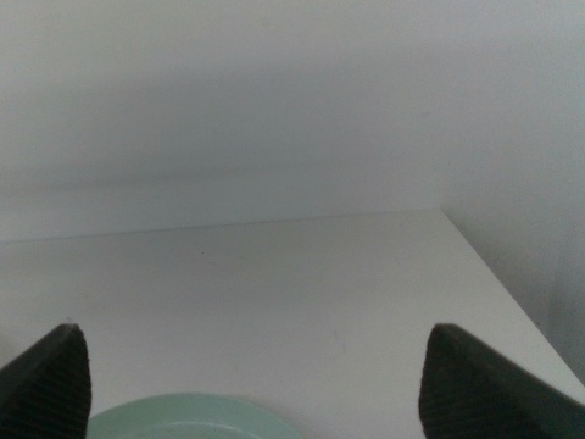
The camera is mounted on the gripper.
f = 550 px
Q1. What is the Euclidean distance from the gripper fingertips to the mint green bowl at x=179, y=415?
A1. Looks like 0.257 m.

